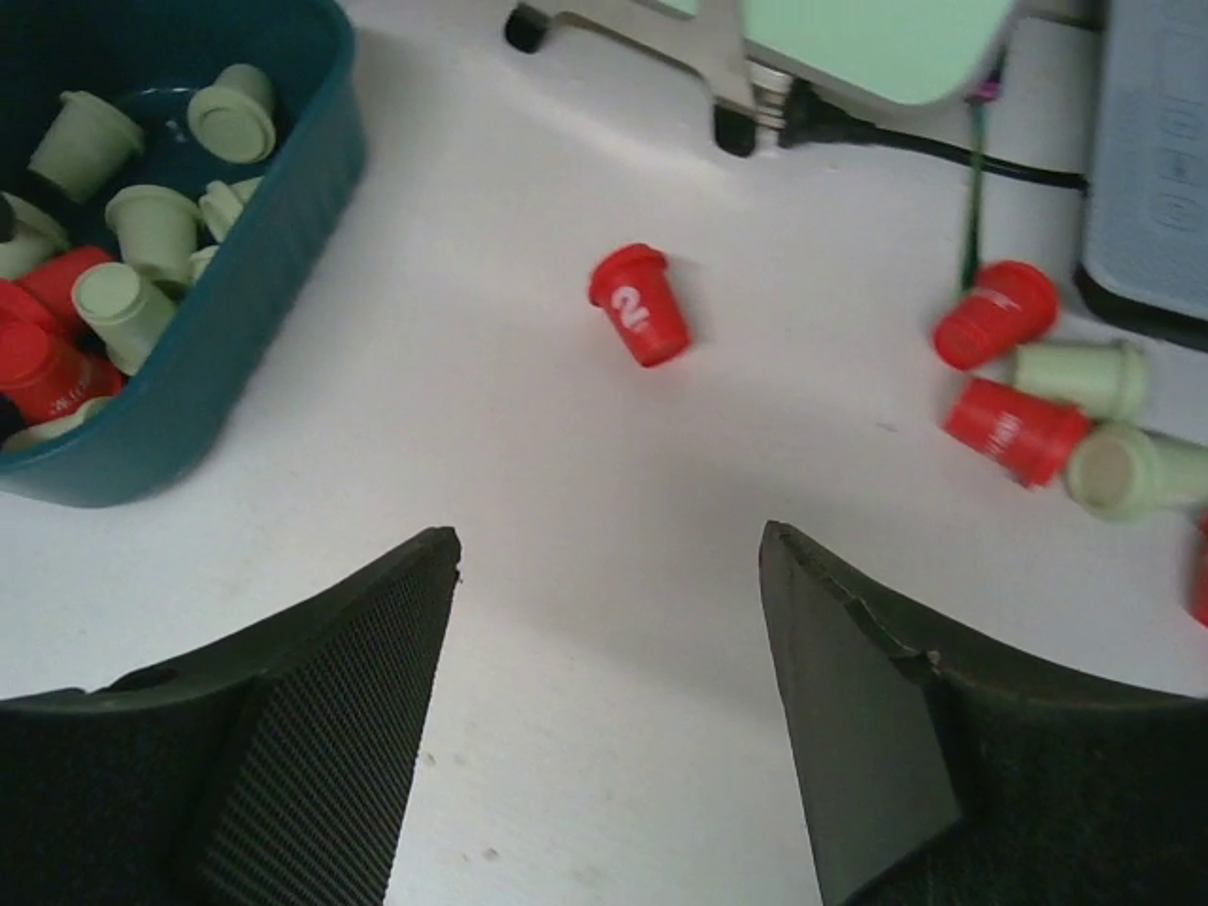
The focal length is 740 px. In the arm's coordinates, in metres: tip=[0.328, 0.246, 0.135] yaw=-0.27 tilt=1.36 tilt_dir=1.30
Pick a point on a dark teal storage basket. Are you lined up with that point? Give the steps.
Dark teal storage basket: pixel (140, 55)
Going straight down, the gripper lands at: (600, 676)
Gap right in the picture: about -0.227 m
Gap up in the picture: about 0.292 m
Picture right, in the arm's axes = (cos(yaw), sin(yaw)) = (cos(-0.27), sin(-0.27)) = (0.964, -0.267)
Picture up, in the arm's axes = (-sin(yaw), cos(yaw)) = (0.267, 0.964)
Move = gap right * picture right + gap up * picture up = -0.227 * (0.964, -0.267) + 0.292 * (0.267, 0.964) = (-0.141, 0.342) m
Goal = tip + move = (0.328, 0.246) + (-0.141, 0.342) = (0.187, 0.588) m
Distance to move = sqrt((-0.141)^2 + 0.342^2) = 0.370 m
Lined up (within 0.02 m)? 0.370 >= 0.02, so no
